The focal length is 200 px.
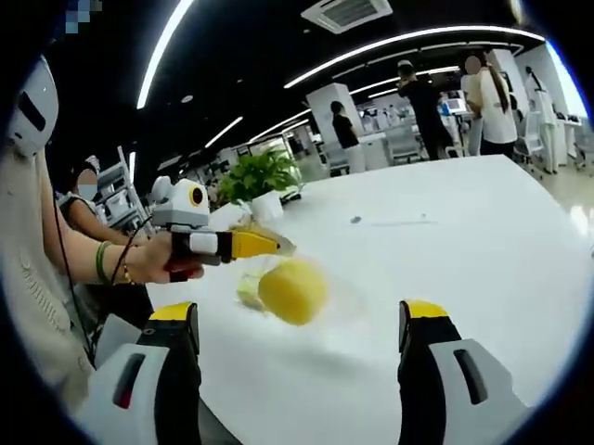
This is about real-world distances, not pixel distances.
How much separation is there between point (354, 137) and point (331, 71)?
3038mm

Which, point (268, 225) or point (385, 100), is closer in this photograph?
point (268, 225)

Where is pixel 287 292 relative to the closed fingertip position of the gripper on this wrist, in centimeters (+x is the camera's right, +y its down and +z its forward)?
(-2.3, 2.0, 6.3)

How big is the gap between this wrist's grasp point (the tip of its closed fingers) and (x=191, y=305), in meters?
0.081

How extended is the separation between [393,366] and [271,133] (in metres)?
6.134

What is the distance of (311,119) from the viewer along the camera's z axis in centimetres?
559.9

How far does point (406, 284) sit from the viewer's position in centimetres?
29.5

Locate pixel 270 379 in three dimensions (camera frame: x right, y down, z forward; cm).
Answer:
(-4.2, 24.2, 21.9)

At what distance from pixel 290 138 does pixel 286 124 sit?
483mm

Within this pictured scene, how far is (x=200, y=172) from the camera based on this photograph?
5434 mm

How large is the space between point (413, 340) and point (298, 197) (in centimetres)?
102.3

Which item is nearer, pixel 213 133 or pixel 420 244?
pixel 420 244

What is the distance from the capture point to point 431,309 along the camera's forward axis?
0.075 metres

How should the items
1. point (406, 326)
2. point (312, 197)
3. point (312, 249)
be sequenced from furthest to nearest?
point (312, 197) > point (312, 249) > point (406, 326)

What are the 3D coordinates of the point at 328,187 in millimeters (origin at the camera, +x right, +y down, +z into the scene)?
(164, -176, 1074)

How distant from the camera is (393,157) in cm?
286.4

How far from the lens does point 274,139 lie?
5594 mm

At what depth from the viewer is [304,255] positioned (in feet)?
1.728

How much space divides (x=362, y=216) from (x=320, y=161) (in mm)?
5187

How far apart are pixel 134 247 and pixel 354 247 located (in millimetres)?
462

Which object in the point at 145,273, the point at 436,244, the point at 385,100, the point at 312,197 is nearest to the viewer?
the point at 145,273

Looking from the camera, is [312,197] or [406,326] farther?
[312,197]

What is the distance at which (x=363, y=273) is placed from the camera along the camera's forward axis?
372 millimetres

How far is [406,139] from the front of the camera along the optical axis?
2.609 m

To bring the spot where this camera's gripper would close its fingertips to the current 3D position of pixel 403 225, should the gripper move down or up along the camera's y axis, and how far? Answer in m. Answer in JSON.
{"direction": "up", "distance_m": 0.038}

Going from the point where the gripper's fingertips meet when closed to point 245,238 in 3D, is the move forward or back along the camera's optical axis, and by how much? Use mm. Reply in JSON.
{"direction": "forward", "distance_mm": 75}

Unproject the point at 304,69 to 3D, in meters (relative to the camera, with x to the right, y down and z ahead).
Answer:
(0.137, -3.333, 3.408)
